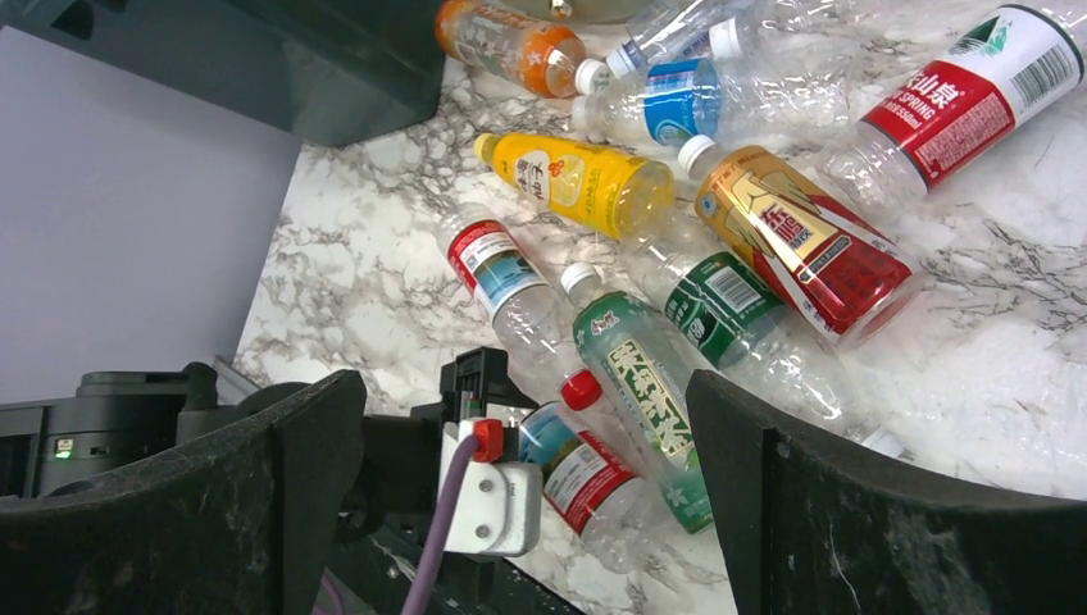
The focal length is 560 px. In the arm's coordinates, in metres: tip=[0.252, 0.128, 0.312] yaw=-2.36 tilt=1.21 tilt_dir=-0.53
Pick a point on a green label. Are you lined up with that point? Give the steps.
Green label: at (718, 300)
Spot straight below the gripper: (773, 422)
Offset right in the image ≈ -0.012 m
Offset up in the image ≈ 0.077 m
Image right, in the arm's axes = (cos(yaw), sin(yaw)) = (cos(-2.36), sin(-2.36)) = (-0.710, -0.704)
Image up, in the arm's axes = (-sin(yaw), cos(yaw)) = (0.704, -0.710)
Move = offset right · image right + offset up · image up = -0.012 · (-0.710, -0.704) + 0.077 · (0.704, -0.710) = (0.063, -0.046) m
Goal = tip + move = (0.252, 0.128) + (0.063, -0.046) = (0.315, 0.082) m
Length of the move = √(0.063² + (-0.046)²) = 0.078 m
Lined up (within 0.02 m)? 0.078 ≥ 0.02, so no
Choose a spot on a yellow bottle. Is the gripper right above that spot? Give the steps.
Yellow bottle: at (601, 186)
Spot straight below the gripper: (773, 422)
Offset right in the image ≈ -0.089 m
Offset up in the image ≈ 0.177 m
Image right, in the arm's axes = (cos(yaw), sin(yaw)) = (cos(-2.36), sin(-2.36)) = (-0.710, -0.704)
Image up, in the arm's axes = (-sin(yaw), cos(yaw)) = (0.704, -0.710)
Move = offset right · image right + offset up · image up = -0.089 · (-0.710, -0.704) + 0.177 · (0.704, -0.710) = (0.188, -0.063) m
Goal = tip + move = (0.252, 0.128) + (0.188, -0.063) = (0.440, 0.065) m
Length of the move = √(0.188² + (-0.063)²) = 0.198 m
Lined up (within 0.02 m)? 0.198 ≥ 0.02, so no
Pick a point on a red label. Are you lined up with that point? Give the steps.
Red label: at (945, 115)
Spot straight below the gripper: (773, 422)
Offset right in the image ≈ 0.125 m
Offset up in the image ≈ 0.163 m
Image right, in the arm's axes = (cos(yaw), sin(yaw)) = (cos(-2.36), sin(-2.36)) = (-0.710, -0.704)
Image up, in the arm's axes = (-sin(yaw), cos(yaw)) = (0.704, -0.710)
Move = offset right · image right + offset up · image up = 0.125 · (-0.710, -0.704) + 0.163 · (0.704, -0.710) = (0.026, -0.204) m
Goal = tip + move = (0.252, 0.128) + (0.026, -0.204) = (0.278, -0.076) m
Length of the move = √(0.026² + (-0.204)²) = 0.206 m
Lined up (within 0.02 m)? 0.206 ≥ 0.02, so no
